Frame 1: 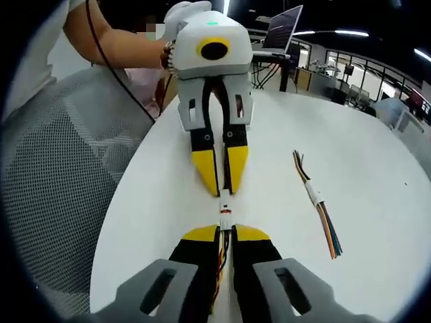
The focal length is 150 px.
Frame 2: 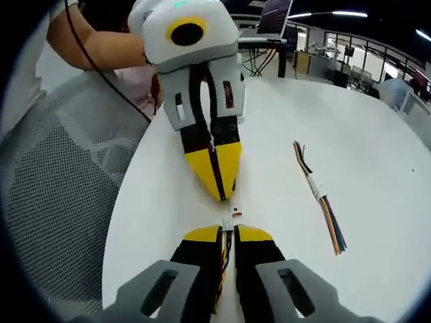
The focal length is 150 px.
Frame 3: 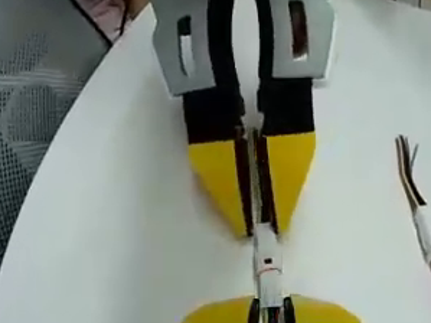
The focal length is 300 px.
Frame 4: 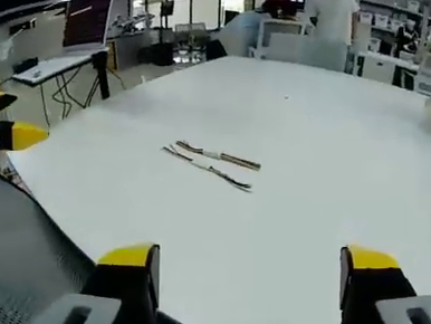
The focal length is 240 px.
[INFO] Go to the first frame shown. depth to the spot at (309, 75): 337.7 cm
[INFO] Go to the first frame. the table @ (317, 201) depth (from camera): 12.9 cm
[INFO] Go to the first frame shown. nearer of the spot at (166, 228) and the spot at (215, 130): the spot at (166, 228)
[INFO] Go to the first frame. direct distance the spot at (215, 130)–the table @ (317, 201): 19.4 cm
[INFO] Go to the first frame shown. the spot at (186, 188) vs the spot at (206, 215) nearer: the spot at (206, 215)
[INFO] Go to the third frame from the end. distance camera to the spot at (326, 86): 43.3 cm
